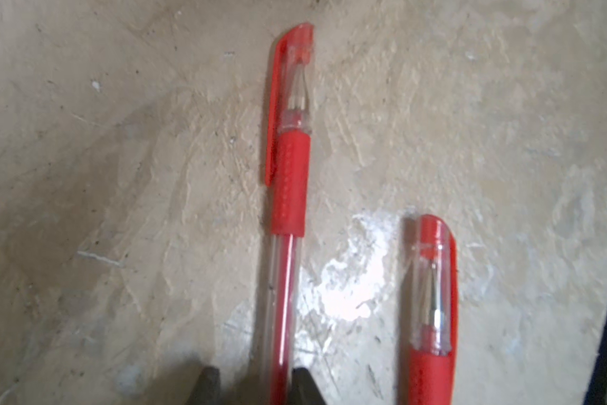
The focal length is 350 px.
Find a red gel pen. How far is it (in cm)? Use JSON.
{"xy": [434, 257], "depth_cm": 10.5}
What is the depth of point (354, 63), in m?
0.125
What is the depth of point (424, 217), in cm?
10.9
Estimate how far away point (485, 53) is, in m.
0.132
